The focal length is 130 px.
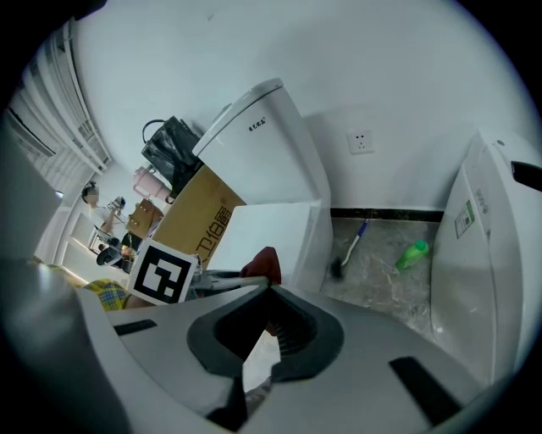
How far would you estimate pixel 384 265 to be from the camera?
0.455m

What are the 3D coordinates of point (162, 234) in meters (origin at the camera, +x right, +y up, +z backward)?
(-0.428, -0.057, -0.408)

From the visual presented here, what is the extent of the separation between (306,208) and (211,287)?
277 millimetres

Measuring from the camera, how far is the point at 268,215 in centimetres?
40.4

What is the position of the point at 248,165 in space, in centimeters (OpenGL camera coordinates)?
(-6.8, 15.6, -35.1)

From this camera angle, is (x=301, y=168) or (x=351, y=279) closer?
(x=301, y=168)

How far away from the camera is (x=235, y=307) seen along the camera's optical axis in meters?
0.066

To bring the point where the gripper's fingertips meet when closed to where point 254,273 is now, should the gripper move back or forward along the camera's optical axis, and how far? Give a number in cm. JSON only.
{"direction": "forward", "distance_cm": 9.5}

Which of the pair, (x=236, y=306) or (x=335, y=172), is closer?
(x=236, y=306)

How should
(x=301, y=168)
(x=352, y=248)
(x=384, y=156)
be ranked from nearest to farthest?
(x=301, y=168), (x=384, y=156), (x=352, y=248)

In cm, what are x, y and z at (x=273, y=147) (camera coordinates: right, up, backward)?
(0.3, 16.5, -26.7)

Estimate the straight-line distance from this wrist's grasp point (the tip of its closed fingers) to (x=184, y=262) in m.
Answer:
0.088

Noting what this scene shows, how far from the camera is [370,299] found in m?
0.420

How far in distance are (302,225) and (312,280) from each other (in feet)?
0.702

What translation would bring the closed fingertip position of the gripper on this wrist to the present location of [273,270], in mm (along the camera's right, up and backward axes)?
(10, -35, -106)

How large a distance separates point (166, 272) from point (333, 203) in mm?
711

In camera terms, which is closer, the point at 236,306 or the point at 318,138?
the point at 236,306

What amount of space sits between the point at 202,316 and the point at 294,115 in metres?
0.362

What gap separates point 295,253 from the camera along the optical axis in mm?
291

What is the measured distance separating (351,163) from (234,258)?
21.54 inches

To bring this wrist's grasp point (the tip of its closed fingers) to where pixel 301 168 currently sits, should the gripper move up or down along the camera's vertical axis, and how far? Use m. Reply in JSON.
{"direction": "up", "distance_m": 0.180}

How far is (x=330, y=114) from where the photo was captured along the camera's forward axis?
0.305 meters

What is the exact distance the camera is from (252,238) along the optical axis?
0.399 meters

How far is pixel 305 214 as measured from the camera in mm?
322

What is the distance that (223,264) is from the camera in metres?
0.424

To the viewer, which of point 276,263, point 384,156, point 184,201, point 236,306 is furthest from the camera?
point 184,201

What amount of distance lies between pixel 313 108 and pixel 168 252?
48.9 centimetres
